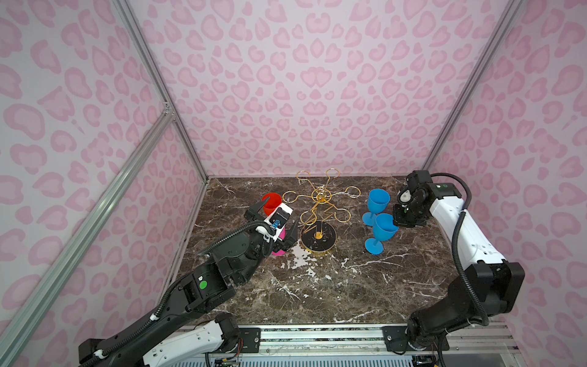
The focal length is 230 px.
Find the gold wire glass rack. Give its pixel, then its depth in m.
(317, 235), 0.967 m
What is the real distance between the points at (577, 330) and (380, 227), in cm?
53.2
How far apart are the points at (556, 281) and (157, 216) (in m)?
1.31
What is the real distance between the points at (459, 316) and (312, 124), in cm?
85.1
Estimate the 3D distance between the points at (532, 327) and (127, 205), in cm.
132.1
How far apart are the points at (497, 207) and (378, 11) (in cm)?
78.1
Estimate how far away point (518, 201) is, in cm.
73.0
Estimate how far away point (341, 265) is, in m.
0.92
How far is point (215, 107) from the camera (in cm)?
96.9
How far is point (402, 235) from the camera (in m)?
1.00
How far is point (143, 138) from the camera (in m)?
0.81
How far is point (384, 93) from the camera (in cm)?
93.6
